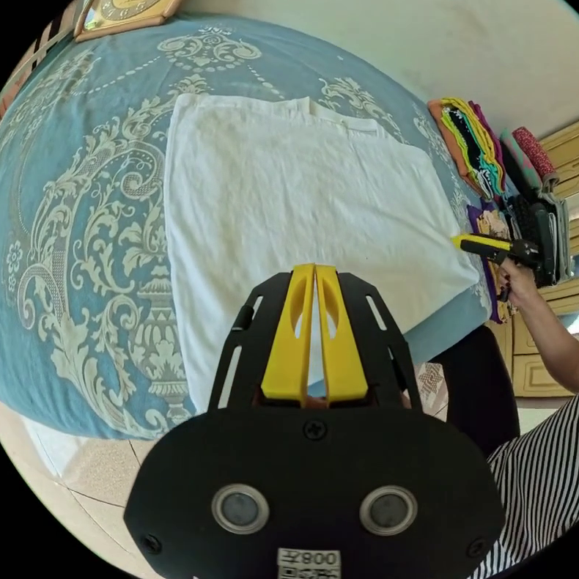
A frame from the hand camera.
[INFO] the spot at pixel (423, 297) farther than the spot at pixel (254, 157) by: 2.8 inches
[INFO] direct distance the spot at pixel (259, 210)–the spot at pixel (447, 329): 18.5 inches
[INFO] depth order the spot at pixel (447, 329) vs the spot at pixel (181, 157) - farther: the spot at pixel (447, 329)
